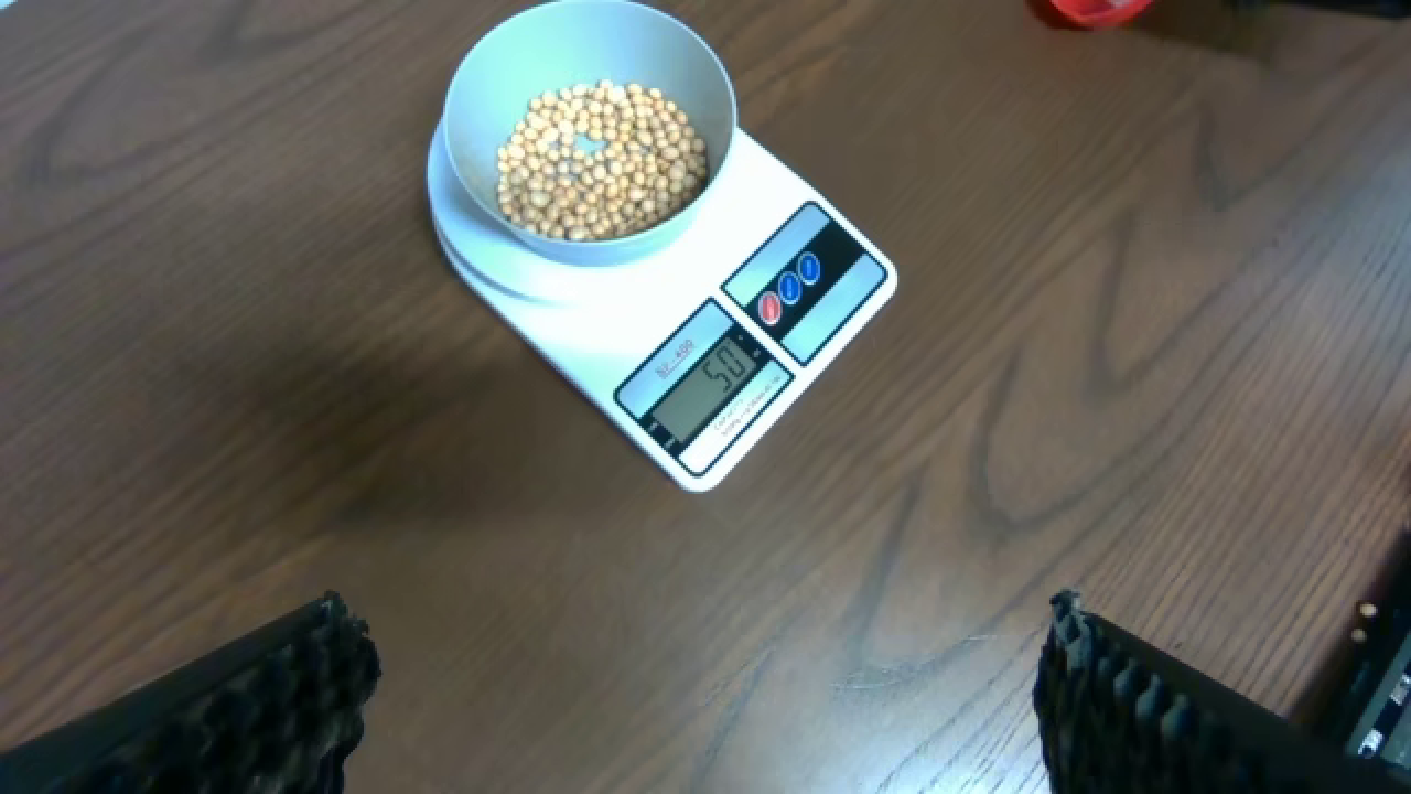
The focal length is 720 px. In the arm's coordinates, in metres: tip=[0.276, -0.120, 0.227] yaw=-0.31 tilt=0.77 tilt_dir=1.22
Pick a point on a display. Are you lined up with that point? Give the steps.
Display: pixel (713, 382)
Going straight down, the gripper lands at: (686, 635)
Gap right in the image ≈ 0.011 m
Gap up in the image ≈ 0.113 m
Image right, in the arm's axes = (cos(yaw), sin(yaw)) = (cos(-0.31), sin(-0.31)) = (0.952, -0.305)
Image up, in the arm's axes = (-sin(yaw), cos(yaw)) = (0.305, 0.952)
Move = gap right × image right + gap up × image up = 0.011 × (0.952, -0.305) + 0.113 × (0.305, 0.952) = (0.045, 0.104) m
Target = tip + move = (0.276, -0.120) + (0.045, 0.104) = (0.321, -0.016) m
Length of the move = √(0.045² + 0.104²) = 0.113 m
Lined up (within 0.02 m)? 0.113 ≥ 0.02, so no
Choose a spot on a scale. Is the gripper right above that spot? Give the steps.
Scale: pixel (693, 334)
Going straight down, the gripper lands at: (686, 635)
Gap right in the image ≈ 0.001 m
Gap up in the image ≈ 0.136 m
Image right, in the arm's axes = (cos(yaw), sin(yaw)) = (cos(-0.31), sin(-0.31)) = (0.952, -0.305)
Image up, in the arm's axes = (-sin(yaw), cos(yaw)) = (0.305, 0.952)
Move = gap right × image right + gap up × image up = 0.001 × (0.952, -0.305) + 0.136 × (0.305, 0.952) = (0.042, 0.129) m
Target = tip + move = (0.276, -0.120) + (0.042, 0.129) = (0.318, 0.009) m
Length of the move = √(0.042² + 0.129²) = 0.136 m
Lined up (within 0.02 m)? 0.136 ≥ 0.02, so no
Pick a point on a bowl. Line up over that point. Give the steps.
Bowl: pixel (569, 43)
Going straight down, the gripper lands at: (686, 635)
Gap right in the image ≈ -0.058 m
Gap up in the image ≈ 0.257 m
Image right, in the arm's axes = (cos(yaw), sin(yaw)) = (cos(-0.31), sin(-0.31)) = (0.952, -0.305)
Image up, in the arm's axes = (-sin(yaw), cos(yaw)) = (0.305, 0.952)
Move = gap right × image right + gap up × image up = -0.058 × (0.952, -0.305) + 0.257 × (0.305, 0.952) = (0.023, 0.262) m
Target = tip + move = (0.276, -0.120) + (0.023, 0.262) = (0.299, 0.142) m
Length of the move = √(0.023² + 0.262²) = 0.263 m
Lined up before moving (within 0.02 m)? 0.263 ≥ 0.02, so no
